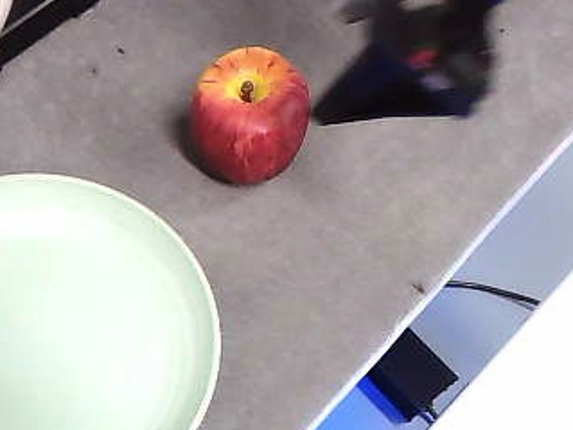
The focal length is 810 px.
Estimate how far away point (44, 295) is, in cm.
45.9
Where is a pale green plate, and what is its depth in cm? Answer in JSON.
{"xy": [27, 322], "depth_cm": 45.2}
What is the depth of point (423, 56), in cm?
39.2
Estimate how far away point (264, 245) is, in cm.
49.4
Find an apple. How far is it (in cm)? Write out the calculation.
Location: (250, 98)
Endpoints: (250, 47), (250, 182)
Apparent size = 182 - 47 = 135 px
Actual size ≈ 7.6 cm
Distance = focal length × actual size / apparent size = 810 × 7.6 / 135 = 45.6 cm
